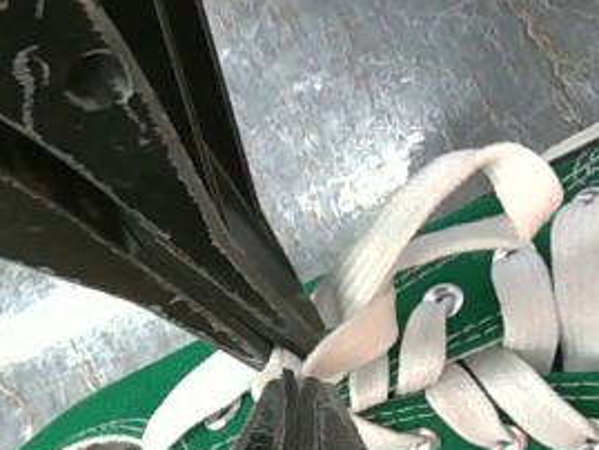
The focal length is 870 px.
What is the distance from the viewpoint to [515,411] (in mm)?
169

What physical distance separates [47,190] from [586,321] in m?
0.103

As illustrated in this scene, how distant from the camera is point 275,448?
0.359ft

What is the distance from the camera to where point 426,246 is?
190mm

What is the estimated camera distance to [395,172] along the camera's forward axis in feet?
0.800

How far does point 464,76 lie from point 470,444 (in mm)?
102

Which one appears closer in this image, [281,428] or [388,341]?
[281,428]

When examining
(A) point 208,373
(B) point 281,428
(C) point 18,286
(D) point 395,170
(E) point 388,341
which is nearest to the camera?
(B) point 281,428

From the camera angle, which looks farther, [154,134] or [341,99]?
[341,99]

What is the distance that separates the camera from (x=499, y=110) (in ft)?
0.752

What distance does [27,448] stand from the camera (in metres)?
0.234

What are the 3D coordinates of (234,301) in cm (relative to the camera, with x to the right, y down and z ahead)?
(-1.1, 1.3, 14.7)

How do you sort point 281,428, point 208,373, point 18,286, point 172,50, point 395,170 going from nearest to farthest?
point 281,428 < point 172,50 < point 208,373 < point 395,170 < point 18,286

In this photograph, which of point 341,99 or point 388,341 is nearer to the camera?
point 388,341

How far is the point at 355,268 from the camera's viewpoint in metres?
0.163

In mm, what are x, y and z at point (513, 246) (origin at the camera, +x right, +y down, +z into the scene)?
(44, 4, 179)

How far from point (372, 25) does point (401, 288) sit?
93 mm

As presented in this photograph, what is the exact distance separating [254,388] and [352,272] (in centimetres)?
3.4

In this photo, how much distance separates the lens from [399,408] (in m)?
0.174

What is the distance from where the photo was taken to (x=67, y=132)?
0.371 ft

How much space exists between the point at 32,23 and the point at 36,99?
0.040 ft

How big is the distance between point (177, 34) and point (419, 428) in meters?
0.092

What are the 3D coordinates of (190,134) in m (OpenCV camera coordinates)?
(-0.018, -0.015, 0.144)
